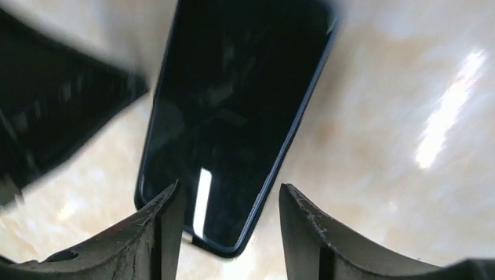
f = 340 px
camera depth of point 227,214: 7.9 in.
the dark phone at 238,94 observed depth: 6.9 in.
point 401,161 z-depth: 6.6 in.
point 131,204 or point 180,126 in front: Point 180,126.
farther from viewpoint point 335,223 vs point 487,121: Point 487,121.
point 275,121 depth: 6.9 in.
